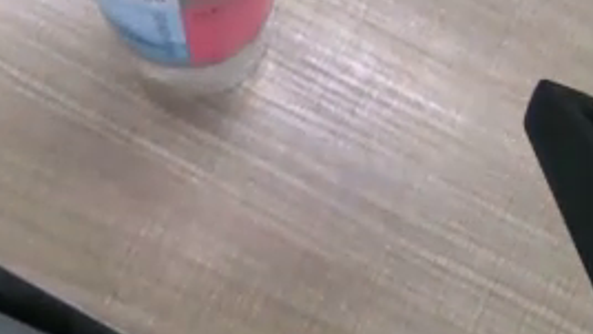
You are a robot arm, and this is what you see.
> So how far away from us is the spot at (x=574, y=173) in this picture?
The spot at (x=574, y=173) is at a depth of 11 cm.
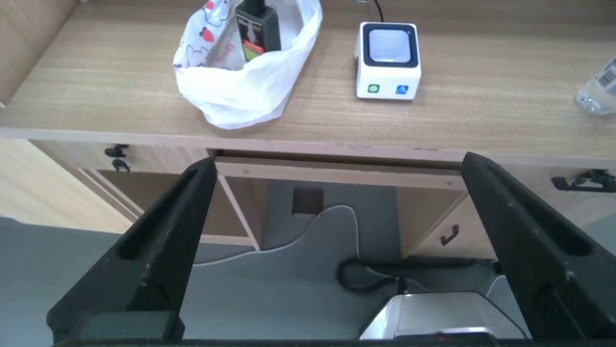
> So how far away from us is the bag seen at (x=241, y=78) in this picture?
The bag seen at (x=241, y=78) is at a depth of 42 cm.
